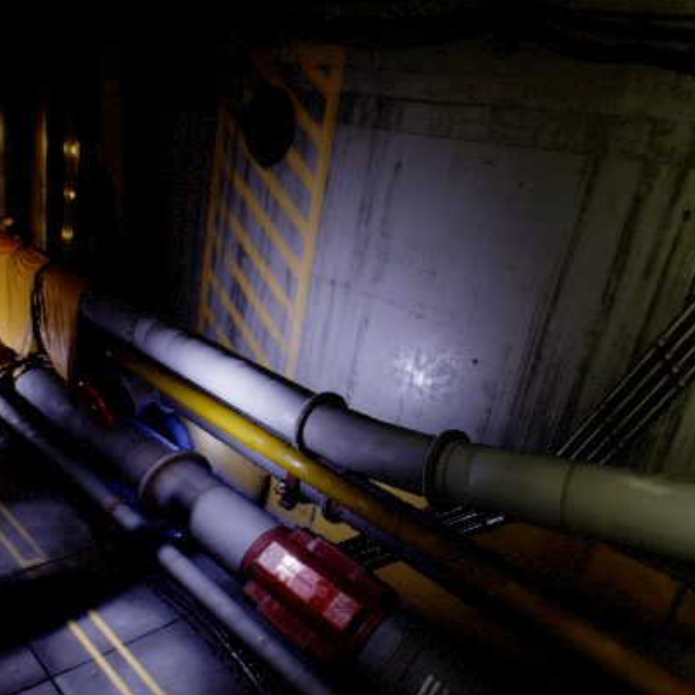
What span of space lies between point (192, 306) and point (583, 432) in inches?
229

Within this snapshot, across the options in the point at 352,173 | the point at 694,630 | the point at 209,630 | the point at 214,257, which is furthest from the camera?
the point at 214,257

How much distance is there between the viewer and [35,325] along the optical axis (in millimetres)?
8773

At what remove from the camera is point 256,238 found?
7.20 meters

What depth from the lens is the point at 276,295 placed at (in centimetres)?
698

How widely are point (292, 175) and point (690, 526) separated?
5.48m

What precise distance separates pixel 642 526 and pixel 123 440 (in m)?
6.40

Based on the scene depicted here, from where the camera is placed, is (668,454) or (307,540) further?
(307,540)

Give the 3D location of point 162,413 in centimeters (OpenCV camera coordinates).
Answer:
(-270, 103, 850)

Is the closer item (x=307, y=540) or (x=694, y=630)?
(x=694, y=630)

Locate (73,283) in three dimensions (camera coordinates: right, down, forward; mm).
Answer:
(-3603, -780, 7995)

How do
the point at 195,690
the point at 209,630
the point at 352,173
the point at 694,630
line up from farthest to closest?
the point at 352,173, the point at 209,630, the point at 195,690, the point at 694,630

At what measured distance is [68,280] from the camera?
8.10 m

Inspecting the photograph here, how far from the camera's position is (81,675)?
15.1 ft

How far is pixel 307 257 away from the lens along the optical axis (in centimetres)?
658

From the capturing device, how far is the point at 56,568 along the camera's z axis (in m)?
5.85

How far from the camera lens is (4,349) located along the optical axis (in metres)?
9.40

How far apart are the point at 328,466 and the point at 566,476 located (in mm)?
2433

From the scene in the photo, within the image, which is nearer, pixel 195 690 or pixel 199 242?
pixel 195 690

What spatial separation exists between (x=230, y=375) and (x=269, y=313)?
158cm

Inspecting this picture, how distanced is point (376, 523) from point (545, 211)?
298cm

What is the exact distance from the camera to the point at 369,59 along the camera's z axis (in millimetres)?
5855

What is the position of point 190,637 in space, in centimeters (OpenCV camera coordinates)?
(-149, 278, 516)
